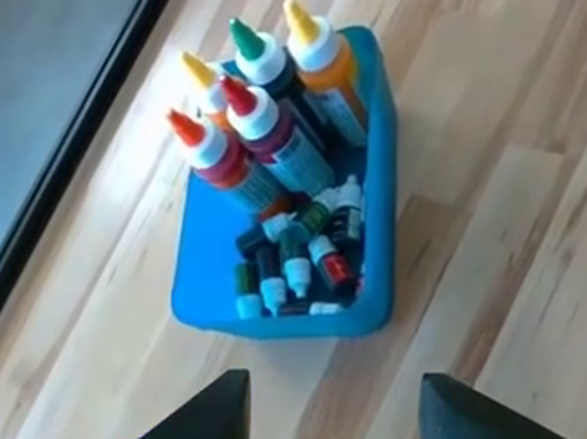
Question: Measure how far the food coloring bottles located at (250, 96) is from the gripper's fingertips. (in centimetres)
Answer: 26.0 centimetres

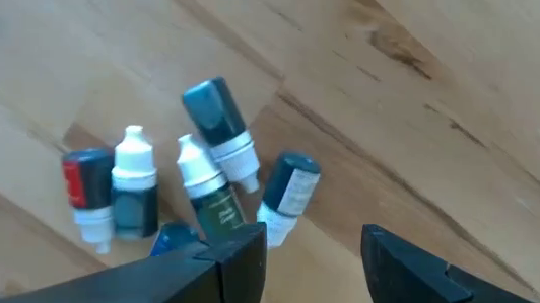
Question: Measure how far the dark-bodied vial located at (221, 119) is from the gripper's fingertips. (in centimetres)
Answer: 5.9 centimetres

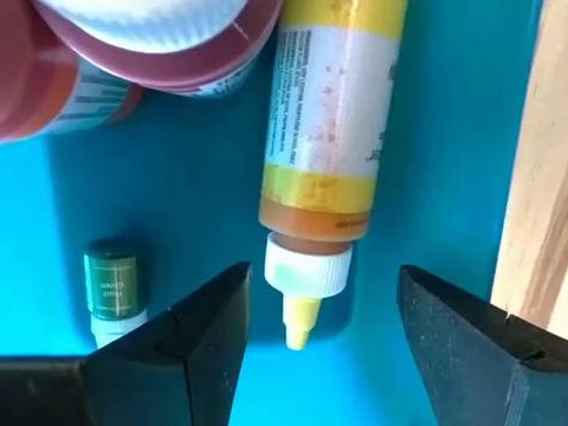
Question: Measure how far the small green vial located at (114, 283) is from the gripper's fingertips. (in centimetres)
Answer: 6.6 centimetres

